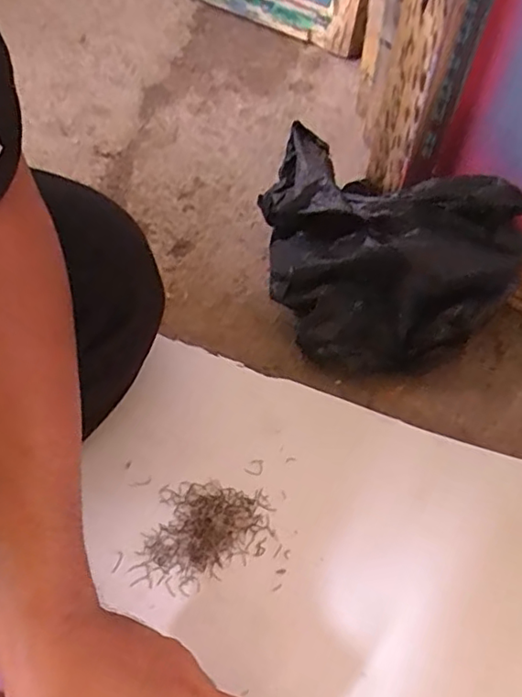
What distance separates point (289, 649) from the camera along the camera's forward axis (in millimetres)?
397

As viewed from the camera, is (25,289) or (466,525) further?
(466,525)

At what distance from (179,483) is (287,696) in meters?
0.165

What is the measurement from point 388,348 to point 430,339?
0.124 ft

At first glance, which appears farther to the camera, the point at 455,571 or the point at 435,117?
the point at 435,117

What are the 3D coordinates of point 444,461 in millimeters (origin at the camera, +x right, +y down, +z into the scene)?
(145, 89, 454)

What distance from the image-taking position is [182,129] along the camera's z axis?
0.647 metres

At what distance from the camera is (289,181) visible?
46.5 cm

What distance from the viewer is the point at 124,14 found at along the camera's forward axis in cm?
71.9

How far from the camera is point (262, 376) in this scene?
19.38 inches

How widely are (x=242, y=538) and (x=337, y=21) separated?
1.827 ft

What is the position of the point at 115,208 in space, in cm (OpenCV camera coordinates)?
(-10.3, -10.0, 43.6)

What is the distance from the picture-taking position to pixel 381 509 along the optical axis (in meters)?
0.443

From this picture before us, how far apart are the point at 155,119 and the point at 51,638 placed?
0.521 metres

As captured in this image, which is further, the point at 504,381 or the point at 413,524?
the point at 504,381

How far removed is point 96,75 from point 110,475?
466 mm

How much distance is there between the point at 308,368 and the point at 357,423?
0.221 ft

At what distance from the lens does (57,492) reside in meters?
0.324

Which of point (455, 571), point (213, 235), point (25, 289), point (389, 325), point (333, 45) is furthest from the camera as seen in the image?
point (333, 45)

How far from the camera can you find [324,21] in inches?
26.09

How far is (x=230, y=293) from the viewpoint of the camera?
1.848 feet

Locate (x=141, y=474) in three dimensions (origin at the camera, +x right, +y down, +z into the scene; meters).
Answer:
(-0.091, 0.097, 0.459)

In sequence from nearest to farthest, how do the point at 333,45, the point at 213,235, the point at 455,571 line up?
1. the point at 455,571
2. the point at 213,235
3. the point at 333,45
